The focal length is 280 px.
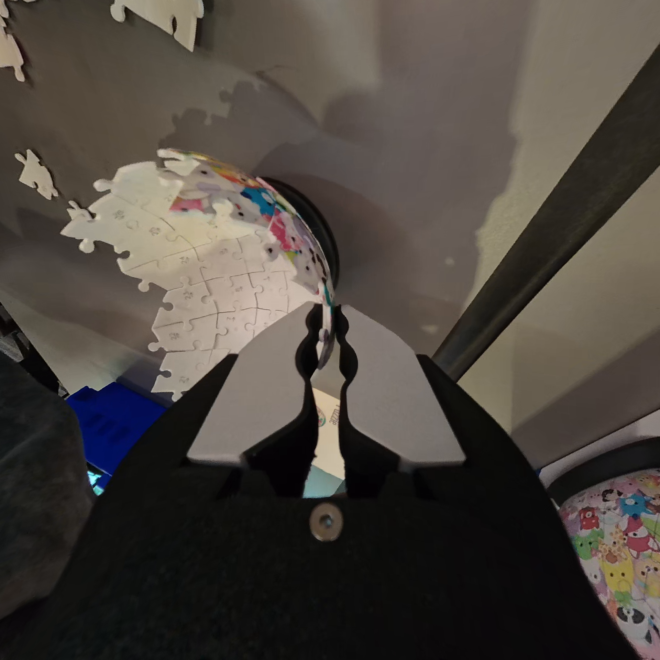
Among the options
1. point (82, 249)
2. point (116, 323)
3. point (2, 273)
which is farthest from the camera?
point (2, 273)

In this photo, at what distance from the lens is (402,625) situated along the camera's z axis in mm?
39

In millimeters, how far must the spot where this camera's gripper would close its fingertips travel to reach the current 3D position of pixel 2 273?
479

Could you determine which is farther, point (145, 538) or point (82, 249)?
point (82, 249)

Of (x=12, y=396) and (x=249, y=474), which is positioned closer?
(x=249, y=474)

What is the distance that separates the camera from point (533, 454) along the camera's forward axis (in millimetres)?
199

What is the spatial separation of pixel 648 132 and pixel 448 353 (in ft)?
0.396

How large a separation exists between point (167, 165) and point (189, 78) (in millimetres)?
77

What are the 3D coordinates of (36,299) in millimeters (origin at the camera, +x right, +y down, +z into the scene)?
(-392, -40, 370)

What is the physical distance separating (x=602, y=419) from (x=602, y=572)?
0.252 ft

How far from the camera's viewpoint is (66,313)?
36.0 cm

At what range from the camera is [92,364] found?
43.6 centimetres

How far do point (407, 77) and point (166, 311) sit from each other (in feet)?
0.560

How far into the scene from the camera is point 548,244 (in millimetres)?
123

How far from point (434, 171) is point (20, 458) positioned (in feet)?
0.831

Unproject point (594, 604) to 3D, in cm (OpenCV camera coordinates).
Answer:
(4.2, 4.3, 4.4)

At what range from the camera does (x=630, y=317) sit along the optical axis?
0.418 ft

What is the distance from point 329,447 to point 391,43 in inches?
12.34

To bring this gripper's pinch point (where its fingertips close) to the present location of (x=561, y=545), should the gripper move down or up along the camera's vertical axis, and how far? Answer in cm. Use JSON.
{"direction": "down", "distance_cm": 4.9}

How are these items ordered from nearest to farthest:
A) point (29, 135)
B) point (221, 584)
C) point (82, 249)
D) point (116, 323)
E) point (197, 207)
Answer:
point (221, 584) → point (197, 207) → point (82, 249) → point (29, 135) → point (116, 323)

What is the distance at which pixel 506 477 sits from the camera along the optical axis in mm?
60

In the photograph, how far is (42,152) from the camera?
20.5cm

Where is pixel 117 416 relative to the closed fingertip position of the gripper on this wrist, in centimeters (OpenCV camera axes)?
(-30.3, 13.3, 25.2)

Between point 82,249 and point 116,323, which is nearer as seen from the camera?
point 82,249

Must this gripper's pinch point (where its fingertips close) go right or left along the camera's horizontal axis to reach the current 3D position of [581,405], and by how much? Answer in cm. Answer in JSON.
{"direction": "right", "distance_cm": 14.9}

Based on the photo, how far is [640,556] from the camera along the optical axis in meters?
0.126

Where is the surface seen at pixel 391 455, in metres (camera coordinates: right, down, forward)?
(0.014, 0.029, 0.064)
